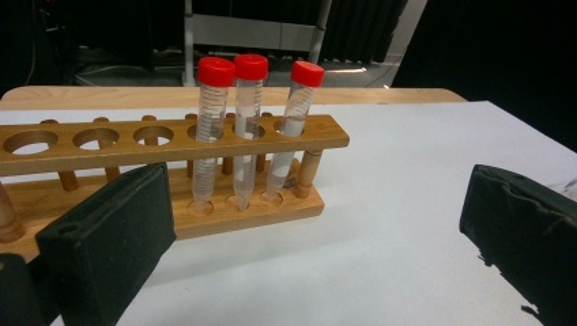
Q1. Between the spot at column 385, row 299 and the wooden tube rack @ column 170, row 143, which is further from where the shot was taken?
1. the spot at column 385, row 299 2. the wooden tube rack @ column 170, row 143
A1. 1

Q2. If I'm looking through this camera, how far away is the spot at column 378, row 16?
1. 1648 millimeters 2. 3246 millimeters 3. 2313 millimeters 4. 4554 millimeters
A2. 3

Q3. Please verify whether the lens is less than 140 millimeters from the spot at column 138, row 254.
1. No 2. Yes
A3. 2

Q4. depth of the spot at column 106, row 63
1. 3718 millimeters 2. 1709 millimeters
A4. 2

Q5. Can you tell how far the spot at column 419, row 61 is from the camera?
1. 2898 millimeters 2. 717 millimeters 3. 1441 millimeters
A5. 3

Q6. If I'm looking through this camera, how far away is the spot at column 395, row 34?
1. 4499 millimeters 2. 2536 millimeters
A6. 2

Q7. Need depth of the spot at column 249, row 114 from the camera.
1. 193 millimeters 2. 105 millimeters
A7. 1

